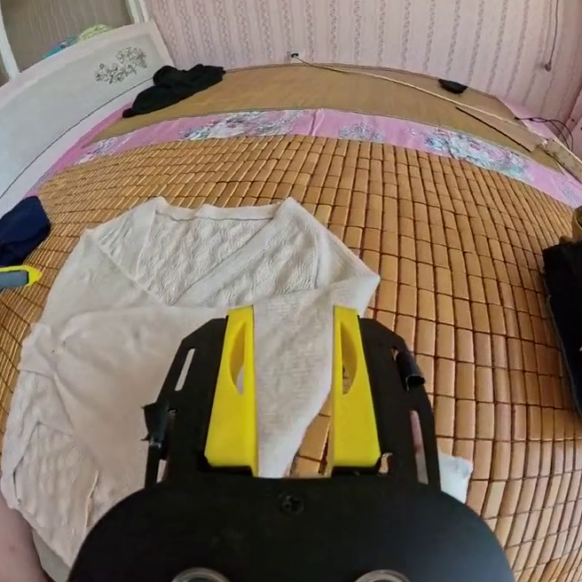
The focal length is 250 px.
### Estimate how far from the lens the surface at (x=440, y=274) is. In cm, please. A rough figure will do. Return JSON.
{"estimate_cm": 31}

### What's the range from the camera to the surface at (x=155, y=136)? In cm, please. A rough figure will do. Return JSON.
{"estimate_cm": 70}

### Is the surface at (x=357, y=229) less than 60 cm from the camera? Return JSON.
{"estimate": true}

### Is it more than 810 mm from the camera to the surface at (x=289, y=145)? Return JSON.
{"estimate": false}

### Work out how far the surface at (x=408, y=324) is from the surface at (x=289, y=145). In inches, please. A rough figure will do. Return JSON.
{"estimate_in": 19}

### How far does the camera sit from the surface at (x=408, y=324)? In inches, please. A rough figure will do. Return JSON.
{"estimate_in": 11}

